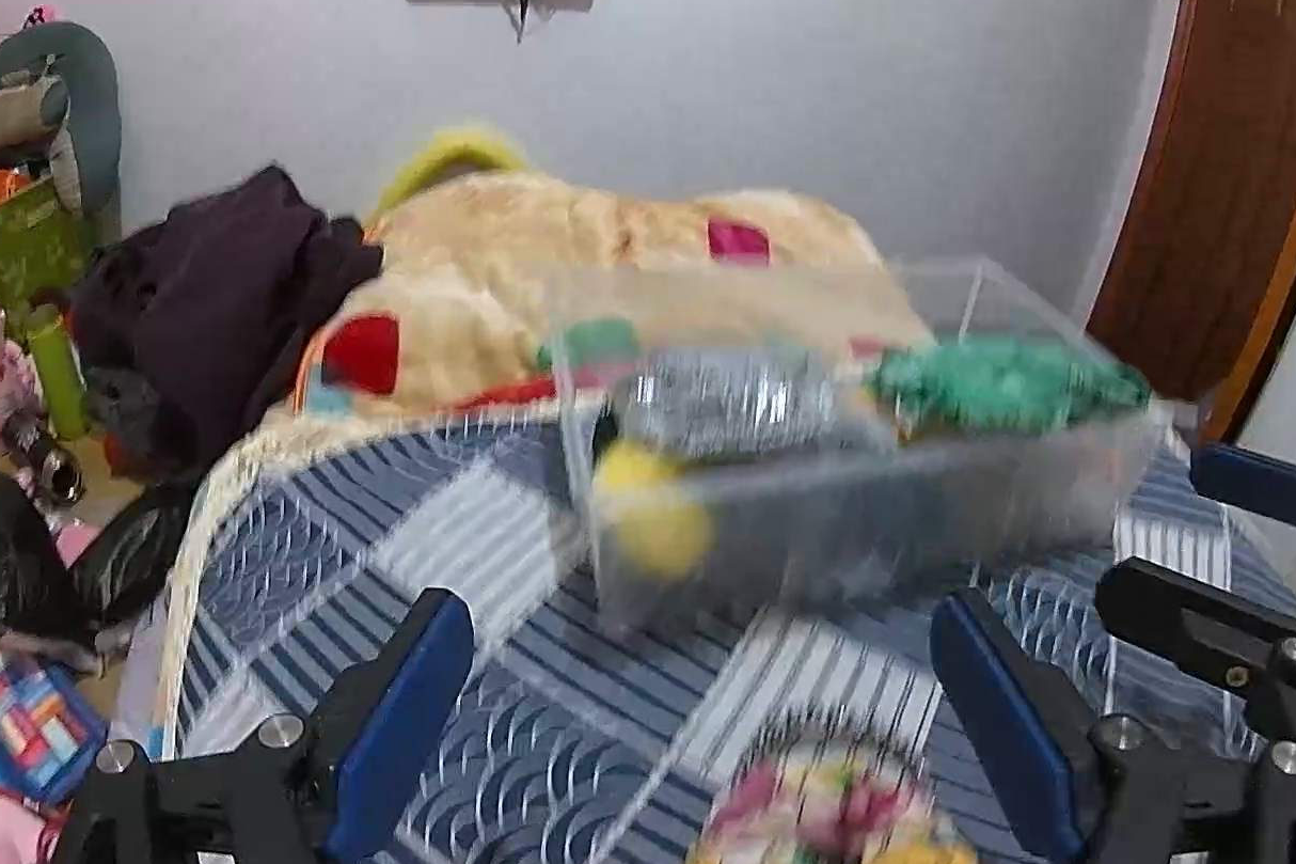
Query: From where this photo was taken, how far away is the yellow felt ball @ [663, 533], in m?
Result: 0.198
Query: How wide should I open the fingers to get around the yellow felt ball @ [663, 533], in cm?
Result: 2.5
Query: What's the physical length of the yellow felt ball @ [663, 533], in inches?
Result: 1.9
